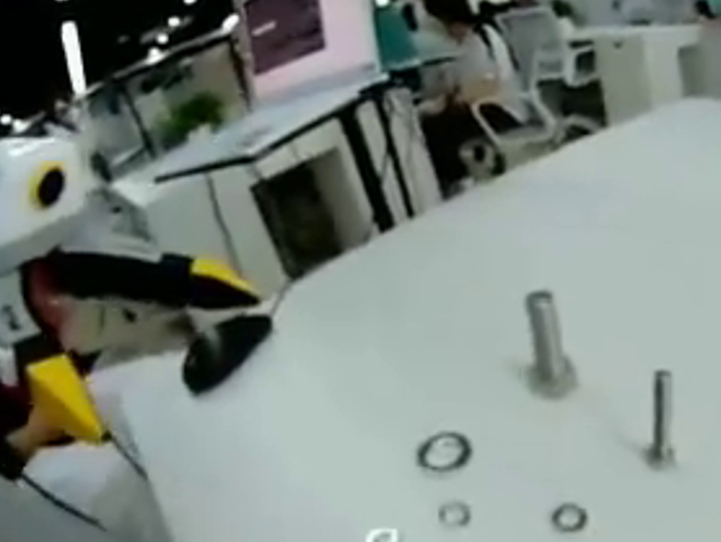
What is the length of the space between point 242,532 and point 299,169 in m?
2.176

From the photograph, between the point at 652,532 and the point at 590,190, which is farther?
the point at 590,190

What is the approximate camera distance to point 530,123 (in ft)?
7.567

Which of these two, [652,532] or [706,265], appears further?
[706,265]

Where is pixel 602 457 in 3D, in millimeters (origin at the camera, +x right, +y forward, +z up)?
(136, 273, -100)

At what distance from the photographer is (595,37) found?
9.358 feet

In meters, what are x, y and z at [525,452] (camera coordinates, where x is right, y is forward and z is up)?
(0.096, 0.298, -0.104)

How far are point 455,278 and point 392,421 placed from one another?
7.88 inches

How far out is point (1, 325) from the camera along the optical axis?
236mm

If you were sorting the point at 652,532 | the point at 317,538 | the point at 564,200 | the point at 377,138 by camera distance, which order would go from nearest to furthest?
the point at 652,532, the point at 317,538, the point at 564,200, the point at 377,138

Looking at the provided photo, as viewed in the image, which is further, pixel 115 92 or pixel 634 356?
pixel 115 92

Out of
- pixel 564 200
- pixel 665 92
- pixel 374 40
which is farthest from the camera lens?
pixel 665 92

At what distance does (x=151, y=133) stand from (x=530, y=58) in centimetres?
288.6

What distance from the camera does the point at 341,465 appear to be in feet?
1.119

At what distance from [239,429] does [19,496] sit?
19.6cm

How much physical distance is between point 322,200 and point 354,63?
1.695m

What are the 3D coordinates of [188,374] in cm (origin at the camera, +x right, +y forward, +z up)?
(-16.4, 49.5, -9.2)

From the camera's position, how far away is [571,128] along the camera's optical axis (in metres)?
2.944

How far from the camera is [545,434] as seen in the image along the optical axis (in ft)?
1.003

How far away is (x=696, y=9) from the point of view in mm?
3020

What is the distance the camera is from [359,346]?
473 millimetres

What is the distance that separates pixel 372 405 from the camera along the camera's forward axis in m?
0.389

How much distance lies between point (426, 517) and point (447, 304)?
0.238 meters
